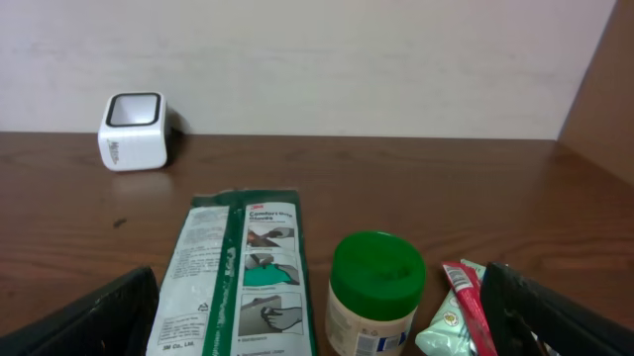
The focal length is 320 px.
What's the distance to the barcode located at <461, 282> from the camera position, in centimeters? Around 27.3 cm
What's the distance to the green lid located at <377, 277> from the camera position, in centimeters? Around 21.6 cm
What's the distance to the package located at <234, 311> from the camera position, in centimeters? Around 25.9 cm
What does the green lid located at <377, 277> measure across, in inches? Around 2.4 in
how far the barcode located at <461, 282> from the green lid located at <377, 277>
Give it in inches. Around 4.1 in
